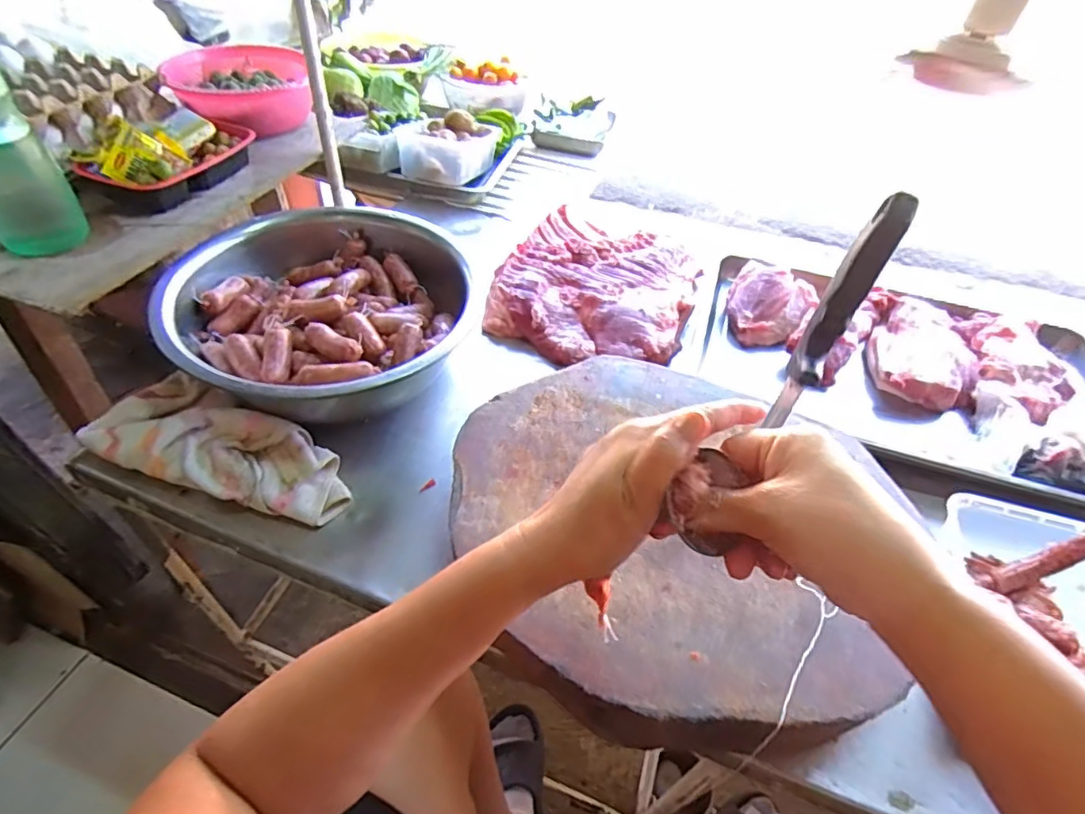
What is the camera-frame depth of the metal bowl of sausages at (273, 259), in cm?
74.2
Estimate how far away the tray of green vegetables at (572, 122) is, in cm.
138.8
